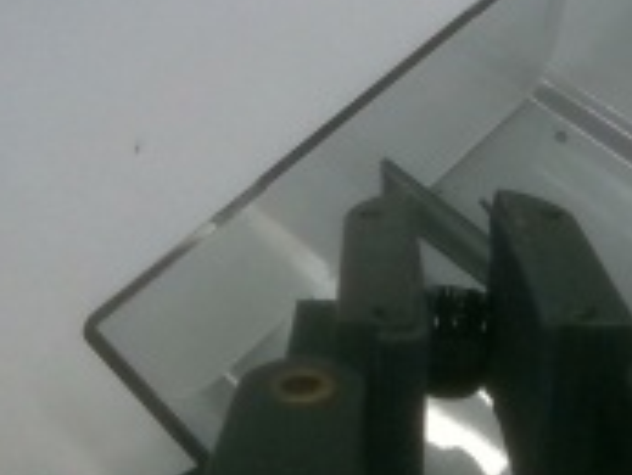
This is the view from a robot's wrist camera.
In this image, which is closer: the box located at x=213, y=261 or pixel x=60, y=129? the box located at x=213, y=261
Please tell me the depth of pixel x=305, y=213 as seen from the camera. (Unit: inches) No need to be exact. approximately 6 in
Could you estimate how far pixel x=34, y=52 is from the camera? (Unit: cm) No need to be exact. approximately 21 cm
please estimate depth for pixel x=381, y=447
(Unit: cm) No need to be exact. approximately 7 cm
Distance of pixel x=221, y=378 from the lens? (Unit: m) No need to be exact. approximately 0.16 m
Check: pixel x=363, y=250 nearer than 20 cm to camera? yes
